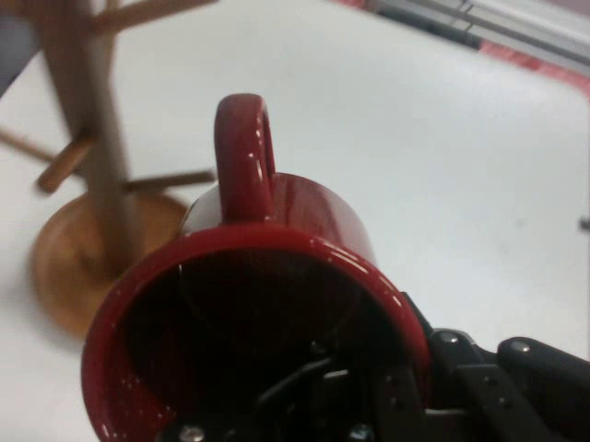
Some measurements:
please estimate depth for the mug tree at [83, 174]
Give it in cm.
32.3
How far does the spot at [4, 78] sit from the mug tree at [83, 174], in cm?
55.9
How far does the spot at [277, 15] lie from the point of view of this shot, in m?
0.683
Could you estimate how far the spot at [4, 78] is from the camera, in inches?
30.6
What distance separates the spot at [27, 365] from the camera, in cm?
42.8
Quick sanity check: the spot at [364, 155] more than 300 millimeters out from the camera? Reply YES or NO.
YES
